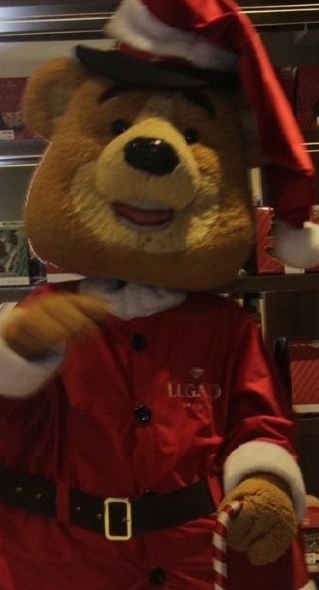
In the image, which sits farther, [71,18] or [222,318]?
[71,18]

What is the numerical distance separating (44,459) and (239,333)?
0.40 meters

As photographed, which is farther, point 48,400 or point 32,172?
point 32,172

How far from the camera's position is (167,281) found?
257 cm

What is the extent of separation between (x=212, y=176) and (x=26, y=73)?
1074 millimetres

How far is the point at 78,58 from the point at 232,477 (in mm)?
756

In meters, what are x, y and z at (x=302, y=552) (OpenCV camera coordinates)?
(0.26, 0.46, 2.72)

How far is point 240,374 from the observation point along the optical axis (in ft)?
8.69

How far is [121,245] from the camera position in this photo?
8.30 ft

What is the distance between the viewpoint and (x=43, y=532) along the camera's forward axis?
102 inches

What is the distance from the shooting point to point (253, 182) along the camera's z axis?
2774mm

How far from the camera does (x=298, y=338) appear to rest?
137 inches

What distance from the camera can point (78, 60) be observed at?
2.65 m

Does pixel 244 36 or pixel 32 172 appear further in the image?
pixel 32 172

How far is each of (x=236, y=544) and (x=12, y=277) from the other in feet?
3.85

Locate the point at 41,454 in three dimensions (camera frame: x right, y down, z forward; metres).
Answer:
(-0.20, 0.27, 2.63)

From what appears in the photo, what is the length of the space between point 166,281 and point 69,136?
0.95 feet

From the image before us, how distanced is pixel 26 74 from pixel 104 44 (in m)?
0.21

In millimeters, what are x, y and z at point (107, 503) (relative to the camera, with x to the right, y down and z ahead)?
(-86, 347, 2542)

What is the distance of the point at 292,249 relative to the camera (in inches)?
102

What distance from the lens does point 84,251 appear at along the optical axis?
8.37 ft
